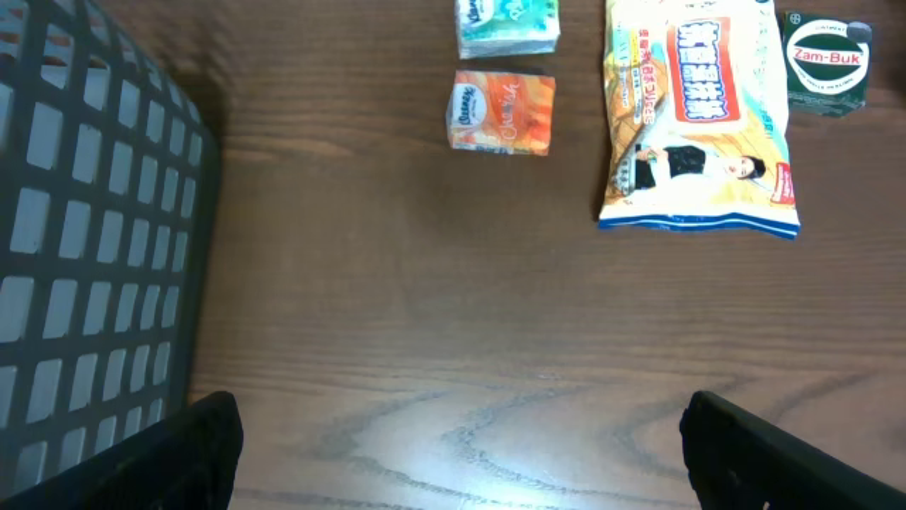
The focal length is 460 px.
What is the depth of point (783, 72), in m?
0.31
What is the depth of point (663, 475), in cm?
31.7
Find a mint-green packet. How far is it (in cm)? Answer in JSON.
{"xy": [507, 27], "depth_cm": 32.9}
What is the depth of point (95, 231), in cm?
21.8
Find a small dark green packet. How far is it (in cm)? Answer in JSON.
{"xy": [826, 43], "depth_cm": 32.2}
